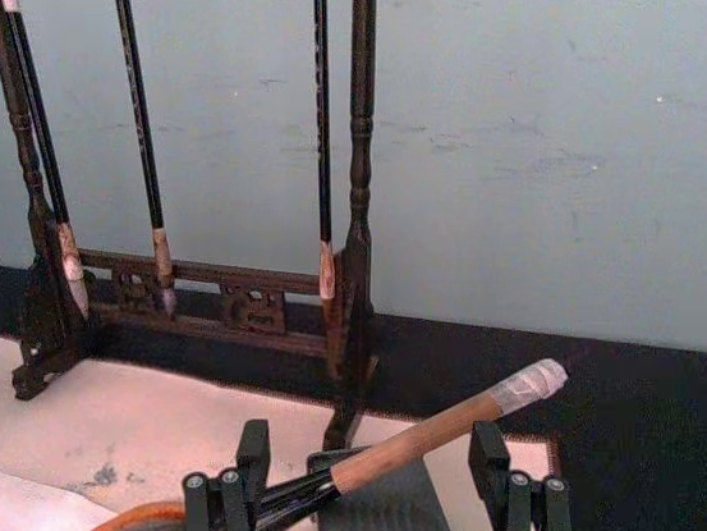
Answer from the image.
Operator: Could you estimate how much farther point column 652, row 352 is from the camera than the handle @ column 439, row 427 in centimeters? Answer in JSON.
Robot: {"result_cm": 20.0}
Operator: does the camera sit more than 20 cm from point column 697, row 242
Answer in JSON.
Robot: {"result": true}
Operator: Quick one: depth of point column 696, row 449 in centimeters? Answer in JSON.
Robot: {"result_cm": 32.4}
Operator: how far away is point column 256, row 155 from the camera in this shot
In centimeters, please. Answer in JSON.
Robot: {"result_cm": 48.7}
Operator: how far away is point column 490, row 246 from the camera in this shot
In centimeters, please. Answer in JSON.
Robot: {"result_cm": 45.8}
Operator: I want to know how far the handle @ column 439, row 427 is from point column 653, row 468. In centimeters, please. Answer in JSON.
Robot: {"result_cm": 17.9}
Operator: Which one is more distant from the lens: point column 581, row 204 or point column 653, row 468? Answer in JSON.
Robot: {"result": "point column 581, row 204"}
